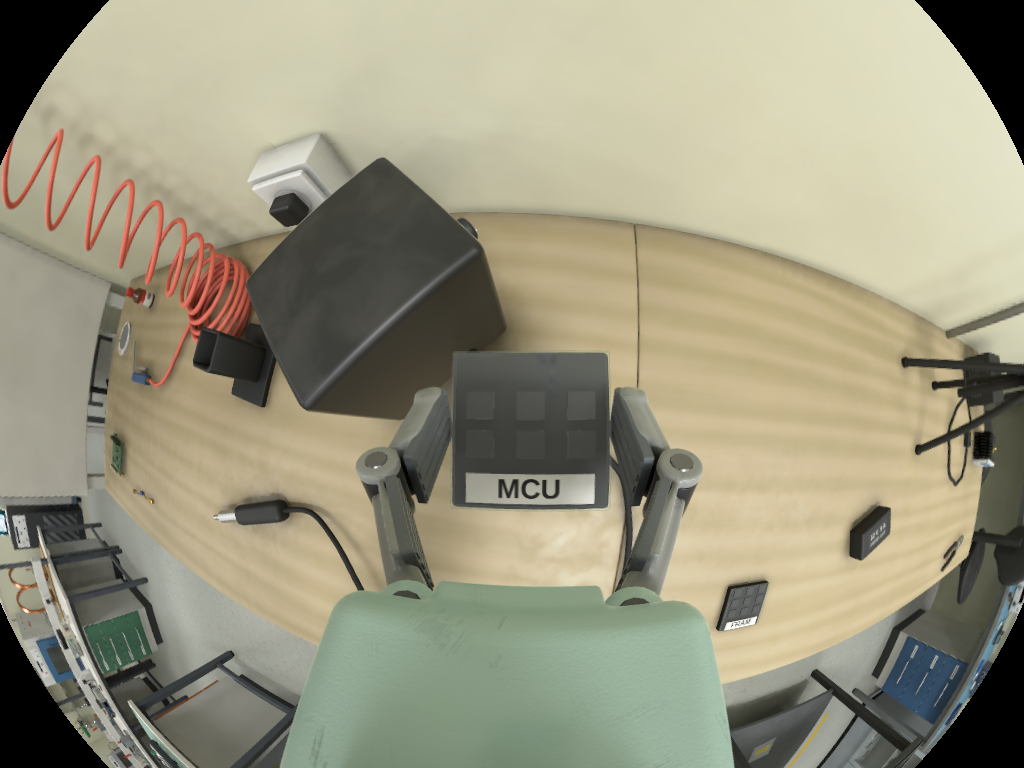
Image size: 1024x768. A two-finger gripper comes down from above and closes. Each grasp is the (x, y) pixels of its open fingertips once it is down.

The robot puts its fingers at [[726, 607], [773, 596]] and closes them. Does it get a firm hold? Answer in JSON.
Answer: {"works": false, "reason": "finger_hits_object"}

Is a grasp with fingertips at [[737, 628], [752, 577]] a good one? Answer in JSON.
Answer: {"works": true}

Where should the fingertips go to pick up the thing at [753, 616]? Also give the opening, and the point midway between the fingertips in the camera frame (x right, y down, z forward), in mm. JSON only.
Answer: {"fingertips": [[717, 634], [737, 578]], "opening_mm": 90, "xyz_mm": [292, 302, 316]}

